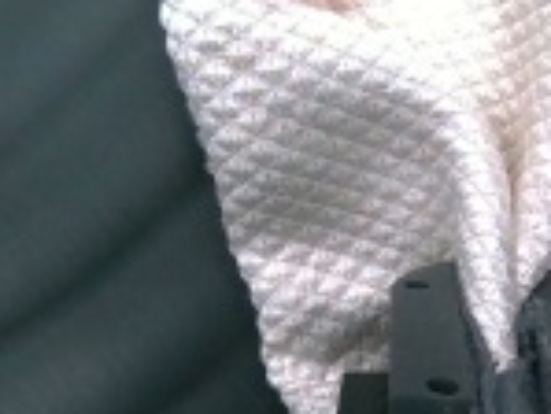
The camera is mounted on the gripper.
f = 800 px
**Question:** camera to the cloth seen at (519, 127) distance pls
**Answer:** It's about 99 millimetres away.

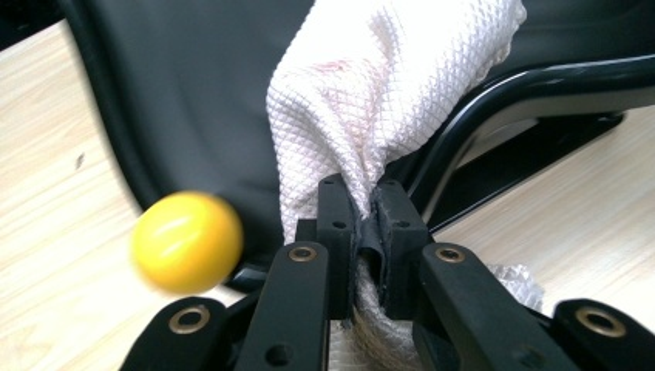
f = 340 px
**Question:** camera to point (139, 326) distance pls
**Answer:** It's about 230 millimetres away.

